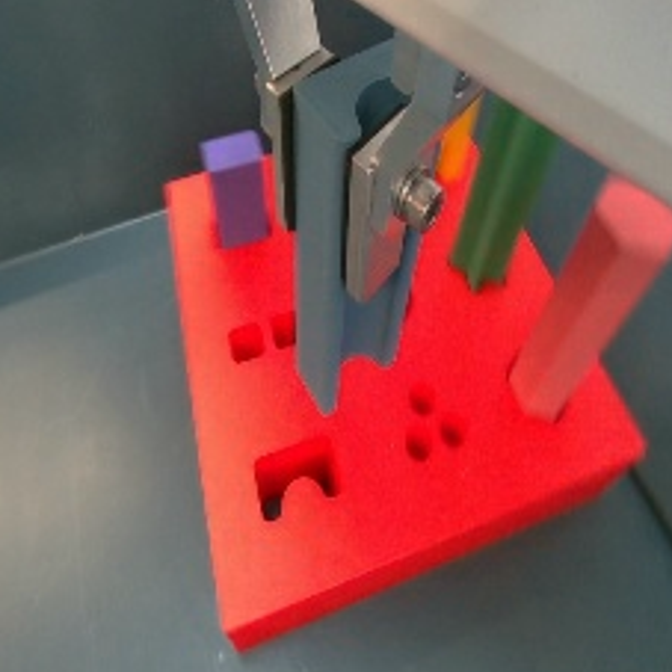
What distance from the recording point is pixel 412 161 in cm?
11.4

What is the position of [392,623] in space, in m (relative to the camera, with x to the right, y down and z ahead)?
(0.031, 0.118, 0.256)

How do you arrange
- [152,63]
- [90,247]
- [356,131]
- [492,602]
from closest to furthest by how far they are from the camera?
[356,131] < [492,602] < [152,63] < [90,247]

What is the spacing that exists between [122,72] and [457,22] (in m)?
0.317

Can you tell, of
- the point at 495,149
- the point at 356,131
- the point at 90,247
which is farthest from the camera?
the point at 90,247

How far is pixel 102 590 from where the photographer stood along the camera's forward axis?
0.832 ft

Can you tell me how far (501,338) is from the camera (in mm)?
280

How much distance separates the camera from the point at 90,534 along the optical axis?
0.266 m

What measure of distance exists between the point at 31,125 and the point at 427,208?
31.7cm

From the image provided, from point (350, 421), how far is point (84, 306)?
0.716 feet

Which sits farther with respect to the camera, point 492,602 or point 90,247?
point 90,247

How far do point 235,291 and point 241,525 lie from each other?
11.0 cm

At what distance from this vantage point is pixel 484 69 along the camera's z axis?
0.072 meters

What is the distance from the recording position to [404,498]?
0.235 metres

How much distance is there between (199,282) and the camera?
28.6 cm

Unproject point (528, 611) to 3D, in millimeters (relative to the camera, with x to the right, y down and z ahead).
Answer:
(107, 115, 263)

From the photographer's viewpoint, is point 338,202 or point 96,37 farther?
point 96,37

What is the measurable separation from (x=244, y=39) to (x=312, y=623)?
1.002ft

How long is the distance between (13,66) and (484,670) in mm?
395

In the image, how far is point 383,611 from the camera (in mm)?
259

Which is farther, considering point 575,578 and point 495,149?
point 575,578

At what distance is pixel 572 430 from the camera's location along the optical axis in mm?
256

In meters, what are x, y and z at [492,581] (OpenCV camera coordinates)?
(0.089, 0.105, 0.268)
